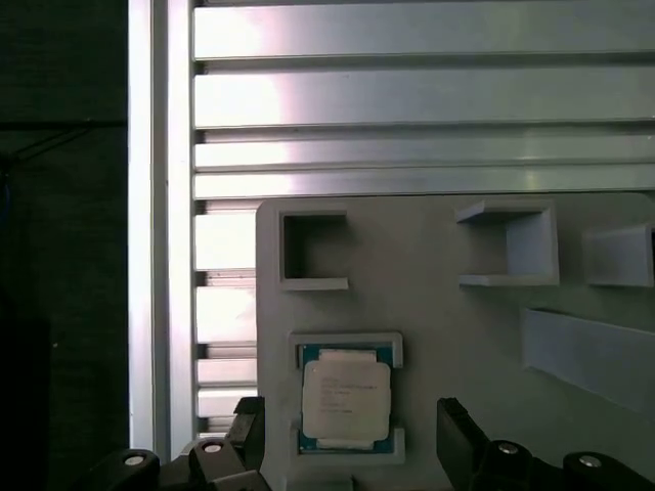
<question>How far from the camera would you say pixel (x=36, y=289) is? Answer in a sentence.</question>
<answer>Pixel (x=36, y=289) sits 106.4 cm from the camera.</answer>
